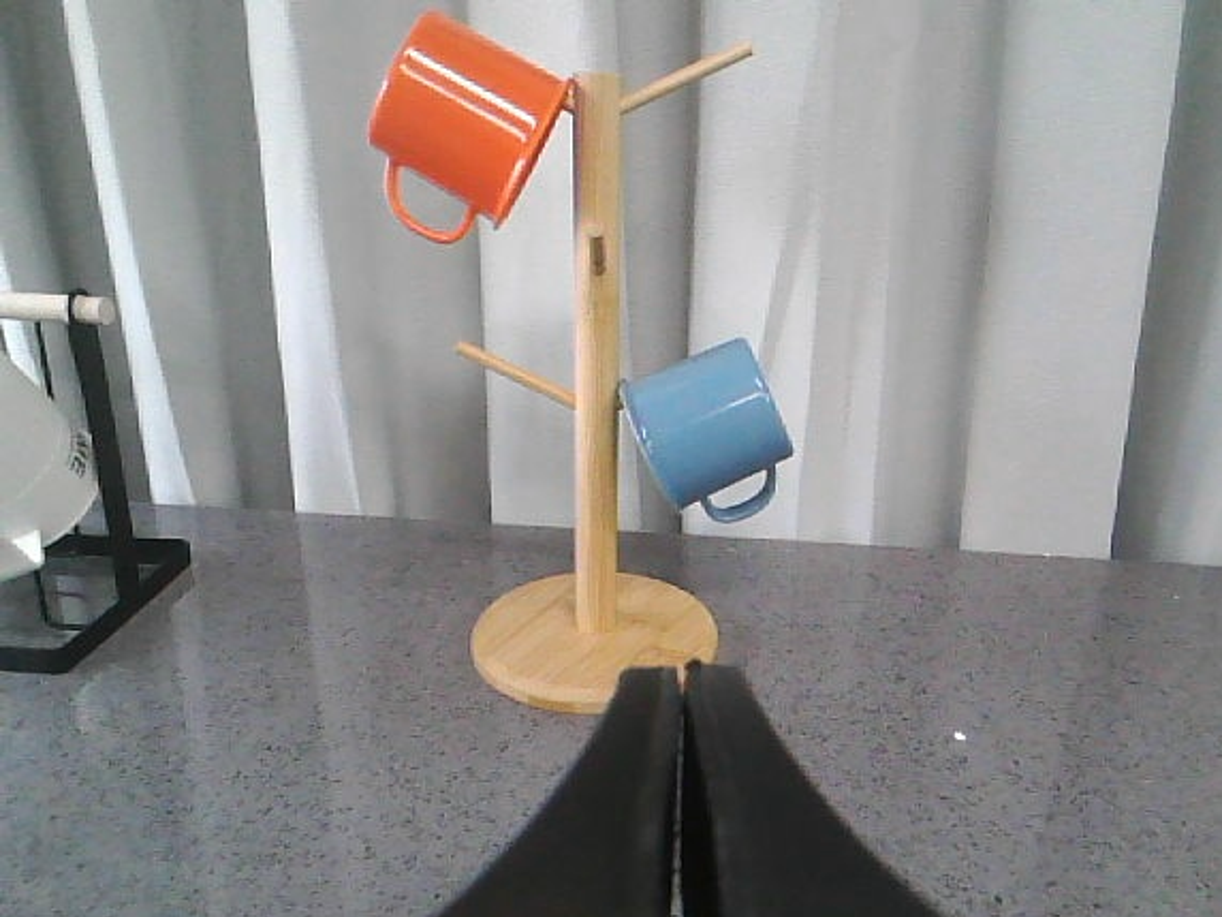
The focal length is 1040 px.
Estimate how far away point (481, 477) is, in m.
0.72
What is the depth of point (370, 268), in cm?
66.3
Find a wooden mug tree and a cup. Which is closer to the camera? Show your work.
Wooden mug tree: at (552, 642), depth: about 54.6 cm
Cup: at (466, 112), depth: about 43.6 cm
Compare the depths: 43.6 < 54.6
Closer to the camera: cup
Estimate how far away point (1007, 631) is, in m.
0.59
